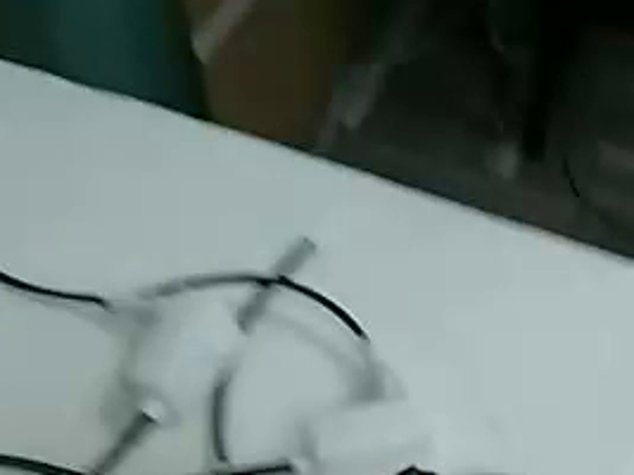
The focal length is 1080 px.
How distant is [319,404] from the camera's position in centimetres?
47.8

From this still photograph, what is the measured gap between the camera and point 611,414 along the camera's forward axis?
458mm

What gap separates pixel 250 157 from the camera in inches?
22.75

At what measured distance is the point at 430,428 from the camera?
463mm

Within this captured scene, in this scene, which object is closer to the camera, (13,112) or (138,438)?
(138,438)

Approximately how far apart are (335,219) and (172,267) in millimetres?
83

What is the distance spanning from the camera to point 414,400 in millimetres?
473

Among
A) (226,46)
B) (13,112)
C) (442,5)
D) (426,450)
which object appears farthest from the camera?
(442,5)

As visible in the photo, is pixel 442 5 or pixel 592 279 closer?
pixel 592 279

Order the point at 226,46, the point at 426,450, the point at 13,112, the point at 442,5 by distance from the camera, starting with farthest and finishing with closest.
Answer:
the point at 442,5, the point at 226,46, the point at 13,112, the point at 426,450

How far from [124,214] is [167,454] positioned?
143 mm

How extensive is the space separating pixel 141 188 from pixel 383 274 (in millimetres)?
135

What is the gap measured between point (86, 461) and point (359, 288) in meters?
0.146

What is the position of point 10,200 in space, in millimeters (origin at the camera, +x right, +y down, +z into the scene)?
(-150, -17, 569)

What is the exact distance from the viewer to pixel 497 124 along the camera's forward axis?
5.201 ft

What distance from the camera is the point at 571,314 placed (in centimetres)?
49.6

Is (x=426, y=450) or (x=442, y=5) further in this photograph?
(x=442, y=5)

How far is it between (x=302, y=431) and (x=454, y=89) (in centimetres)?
122.3

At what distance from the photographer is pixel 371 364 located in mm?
489

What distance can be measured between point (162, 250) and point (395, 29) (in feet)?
4.039

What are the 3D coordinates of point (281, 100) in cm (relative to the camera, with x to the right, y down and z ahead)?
(-4.2, -16.9, 139.0)

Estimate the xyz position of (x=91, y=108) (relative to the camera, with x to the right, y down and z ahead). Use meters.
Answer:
(-0.118, -0.067, 0.609)

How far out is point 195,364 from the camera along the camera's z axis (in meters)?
0.492
